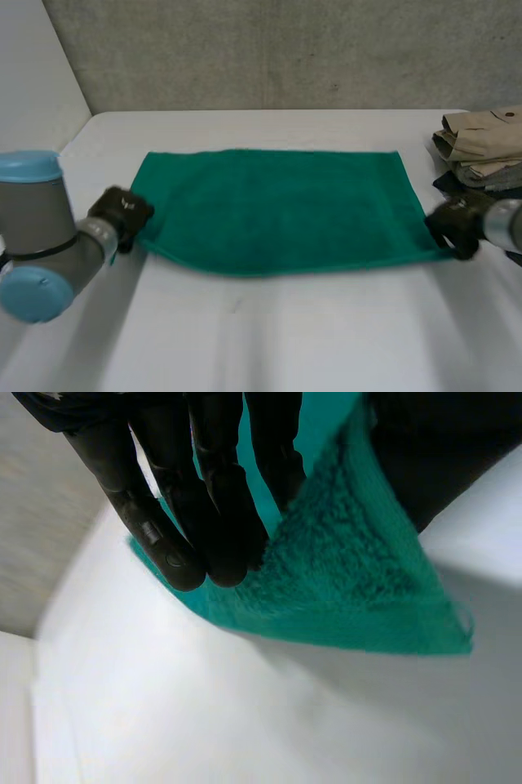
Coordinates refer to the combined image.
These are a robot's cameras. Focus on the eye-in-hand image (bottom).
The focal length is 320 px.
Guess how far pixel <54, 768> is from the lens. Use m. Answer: 0.317 m
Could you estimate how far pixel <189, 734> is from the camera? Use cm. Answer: 20.4 cm
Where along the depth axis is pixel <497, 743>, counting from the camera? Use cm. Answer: 10.8 cm
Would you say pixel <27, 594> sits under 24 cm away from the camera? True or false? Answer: False
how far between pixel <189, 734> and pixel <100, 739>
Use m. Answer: 0.123 m
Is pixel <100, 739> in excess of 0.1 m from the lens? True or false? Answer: True
